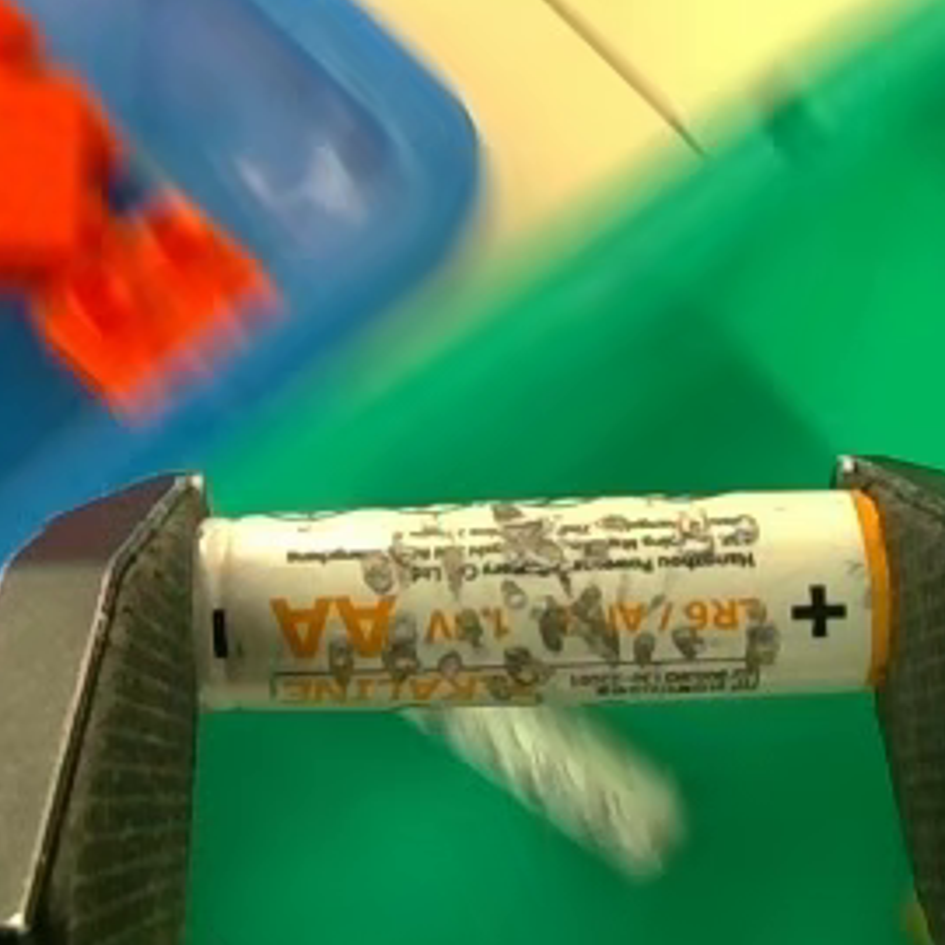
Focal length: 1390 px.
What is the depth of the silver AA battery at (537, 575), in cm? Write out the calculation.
Physical size ≈ 1.4 cm
Edge pixels: (535, 503), (542, 703)
Size in pixels = √((542 - 535)² + (703 - 503)²) = 200 px
Distance from the camera = focal length · physical size / size in pixels = 1390 · 1.4 / 200 = 9.7 cm
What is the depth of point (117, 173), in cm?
23.0
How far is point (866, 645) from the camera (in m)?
0.093
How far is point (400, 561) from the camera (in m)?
0.096
